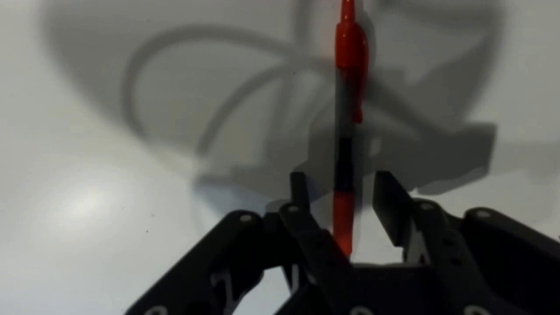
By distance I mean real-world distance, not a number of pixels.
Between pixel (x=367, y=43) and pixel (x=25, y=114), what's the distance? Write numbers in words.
Seven inches

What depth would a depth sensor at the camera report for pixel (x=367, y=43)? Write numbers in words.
Six inches

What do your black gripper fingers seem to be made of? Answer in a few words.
Hard black plastic, perhaps with metal screws

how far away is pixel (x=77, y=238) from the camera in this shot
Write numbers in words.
Seven inches

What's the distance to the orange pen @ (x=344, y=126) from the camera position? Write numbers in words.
Six inches

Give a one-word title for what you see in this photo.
Gripper

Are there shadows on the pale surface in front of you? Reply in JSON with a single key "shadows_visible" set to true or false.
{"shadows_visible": true}

